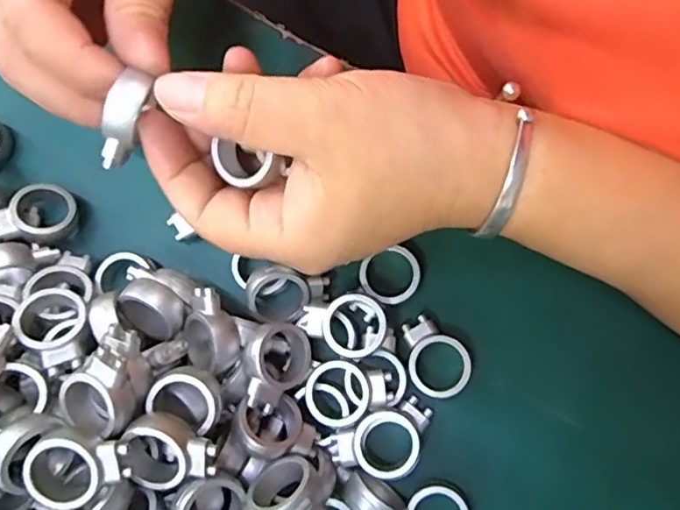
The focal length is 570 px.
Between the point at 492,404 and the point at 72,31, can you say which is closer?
the point at 72,31

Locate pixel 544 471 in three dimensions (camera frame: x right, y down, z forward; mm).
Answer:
(85, 91, 235)

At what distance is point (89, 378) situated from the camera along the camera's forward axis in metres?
0.201

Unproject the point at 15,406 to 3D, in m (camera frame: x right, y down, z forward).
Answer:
(-0.123, 0.057, 0.223)

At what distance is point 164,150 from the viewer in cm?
19.9

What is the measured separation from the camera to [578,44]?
183 mm

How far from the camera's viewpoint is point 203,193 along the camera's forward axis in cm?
19.9

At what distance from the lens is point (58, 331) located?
0.752ft

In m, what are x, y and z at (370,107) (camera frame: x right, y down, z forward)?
(0.009, -0.044, 0.170)

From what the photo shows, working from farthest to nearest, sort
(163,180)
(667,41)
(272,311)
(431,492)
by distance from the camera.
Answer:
1. (272,311)
2. (431,492)
3. (163,180)
4. (667,41)

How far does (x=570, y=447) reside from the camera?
23.6 centimetres

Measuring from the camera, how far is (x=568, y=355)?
238 millimetres

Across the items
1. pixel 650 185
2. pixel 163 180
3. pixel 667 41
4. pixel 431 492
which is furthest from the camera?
pixel 431 492

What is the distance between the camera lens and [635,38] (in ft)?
0.531

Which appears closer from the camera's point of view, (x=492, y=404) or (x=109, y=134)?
(x=109, y=134)

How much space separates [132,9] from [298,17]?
219 mm

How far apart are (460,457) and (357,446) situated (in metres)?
0.046

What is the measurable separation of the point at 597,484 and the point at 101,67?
246 mm

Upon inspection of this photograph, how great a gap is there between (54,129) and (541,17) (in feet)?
0.723

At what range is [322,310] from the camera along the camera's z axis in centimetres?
23.1

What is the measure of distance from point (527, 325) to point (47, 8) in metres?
0.207

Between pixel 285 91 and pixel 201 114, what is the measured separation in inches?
1.08

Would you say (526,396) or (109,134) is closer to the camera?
(109,134)
